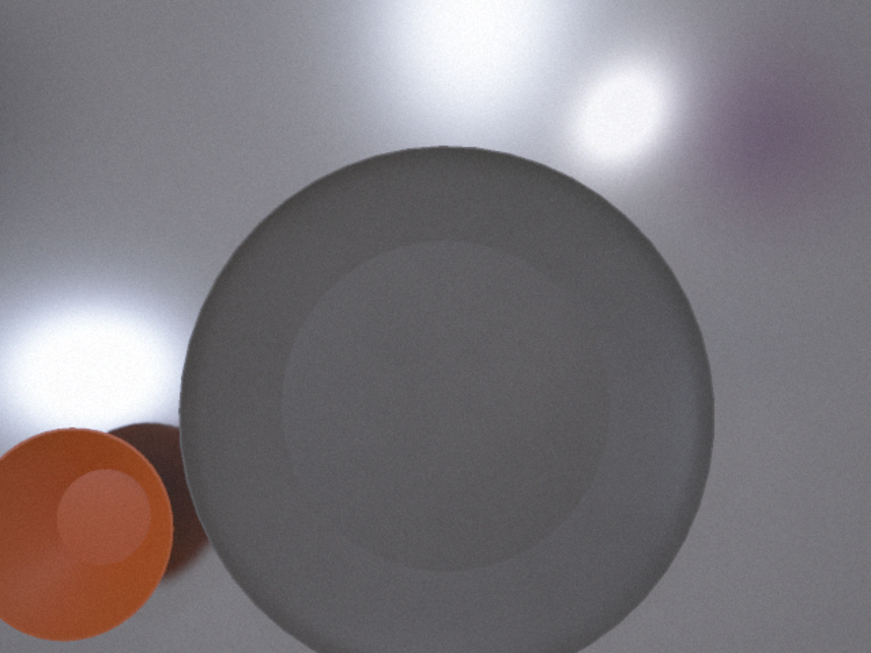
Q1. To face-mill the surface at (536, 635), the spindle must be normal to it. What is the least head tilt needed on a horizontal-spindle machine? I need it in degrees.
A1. about 55 degrees

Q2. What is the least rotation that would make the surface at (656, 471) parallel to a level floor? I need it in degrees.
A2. about 29 degrees

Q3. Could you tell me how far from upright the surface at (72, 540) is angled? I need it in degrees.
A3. about 90 degrees

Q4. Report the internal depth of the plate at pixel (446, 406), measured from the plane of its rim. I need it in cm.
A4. about 2.5 centimetres

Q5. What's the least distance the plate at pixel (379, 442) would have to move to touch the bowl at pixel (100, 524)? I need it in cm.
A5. about 1.0 centimetres

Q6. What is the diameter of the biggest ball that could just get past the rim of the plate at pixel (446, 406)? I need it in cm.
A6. about 25.8 centimetres

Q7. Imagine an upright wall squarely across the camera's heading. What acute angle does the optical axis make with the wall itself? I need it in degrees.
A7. about 4 degrees

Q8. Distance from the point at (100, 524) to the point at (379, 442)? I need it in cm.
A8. about 15.1 centimetres

